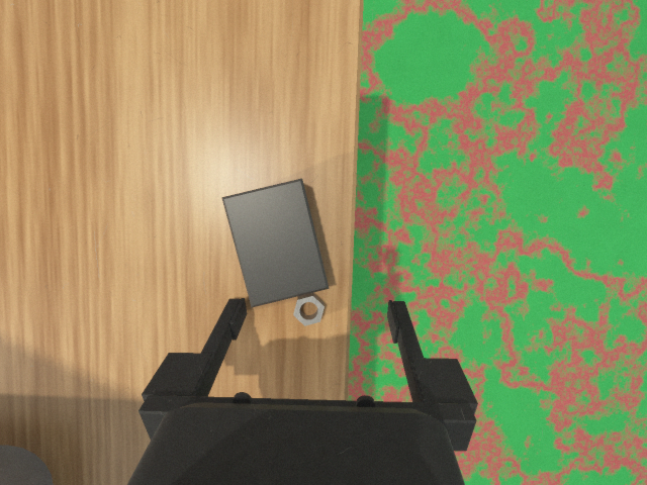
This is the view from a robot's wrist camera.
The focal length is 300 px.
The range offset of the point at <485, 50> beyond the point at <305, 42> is 28.1 inches.
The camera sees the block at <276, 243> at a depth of 4.9 inches.
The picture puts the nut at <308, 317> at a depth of 5.6 inches.
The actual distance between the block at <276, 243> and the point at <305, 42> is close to 3.6 inches.
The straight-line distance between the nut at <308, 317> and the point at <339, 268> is 1.1 inches.
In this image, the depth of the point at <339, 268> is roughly 5.7 inches.
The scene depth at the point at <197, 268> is 5.6 inches.
